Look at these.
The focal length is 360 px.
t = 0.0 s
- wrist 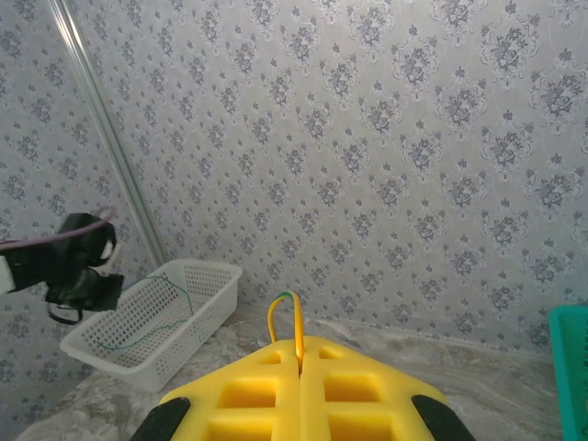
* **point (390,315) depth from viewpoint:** 732mm
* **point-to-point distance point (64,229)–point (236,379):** 583mm
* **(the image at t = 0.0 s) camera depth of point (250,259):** 861mm
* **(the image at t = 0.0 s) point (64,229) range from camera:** 544mm
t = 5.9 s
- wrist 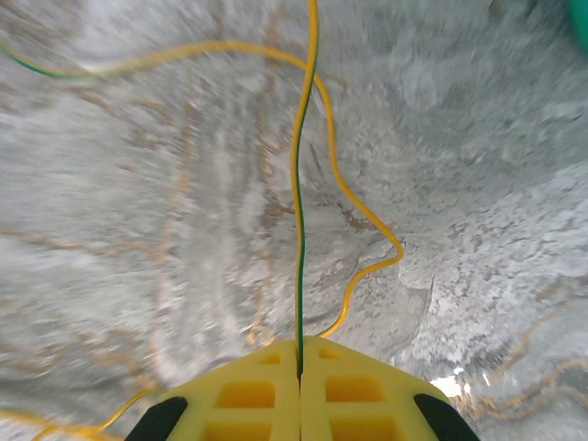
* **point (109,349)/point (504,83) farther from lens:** point (109,349)
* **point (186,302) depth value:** 127mm
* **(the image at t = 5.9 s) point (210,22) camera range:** 116mm
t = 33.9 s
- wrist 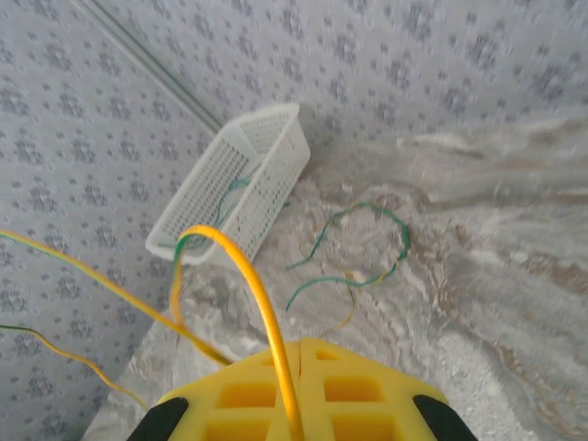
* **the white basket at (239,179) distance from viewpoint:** 835mm
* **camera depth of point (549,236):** 358mm
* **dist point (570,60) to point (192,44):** 590mm
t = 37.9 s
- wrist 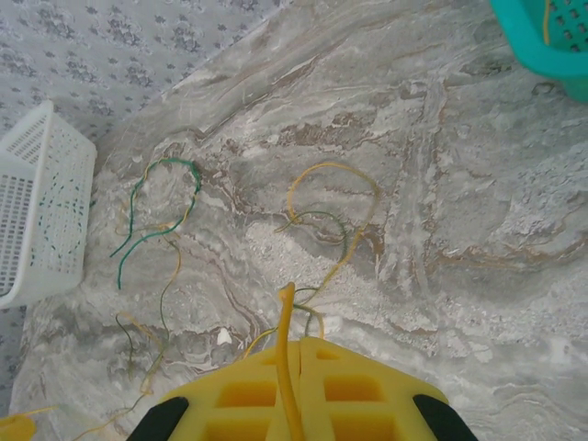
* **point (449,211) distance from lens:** 293mm
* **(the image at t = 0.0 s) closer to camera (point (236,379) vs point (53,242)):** point (236,379)
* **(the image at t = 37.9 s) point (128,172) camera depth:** 601mm
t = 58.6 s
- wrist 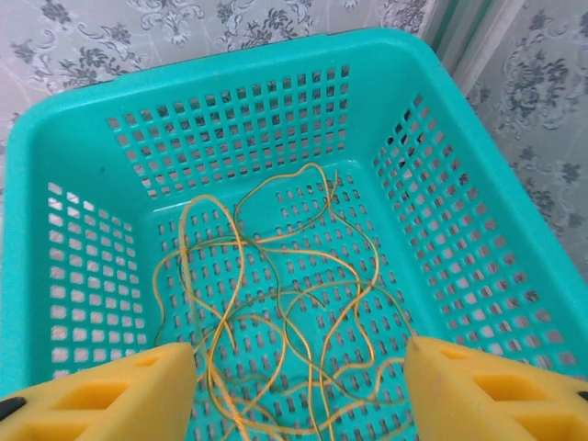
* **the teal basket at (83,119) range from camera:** 218mm
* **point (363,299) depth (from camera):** 265mm
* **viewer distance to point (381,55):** 241mm
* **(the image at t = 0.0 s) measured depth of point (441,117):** 523mm
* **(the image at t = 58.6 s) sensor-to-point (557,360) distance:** 178mm
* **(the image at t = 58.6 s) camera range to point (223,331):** 254mm
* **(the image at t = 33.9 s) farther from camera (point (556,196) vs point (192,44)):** point (192,44)
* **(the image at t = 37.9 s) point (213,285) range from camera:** 423mm
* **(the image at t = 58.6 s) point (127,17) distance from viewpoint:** 201mm
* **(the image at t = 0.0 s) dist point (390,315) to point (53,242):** 607mm
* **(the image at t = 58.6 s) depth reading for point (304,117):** 265mm
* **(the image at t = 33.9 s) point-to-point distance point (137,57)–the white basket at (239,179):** 327mm
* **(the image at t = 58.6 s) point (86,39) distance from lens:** 205mm
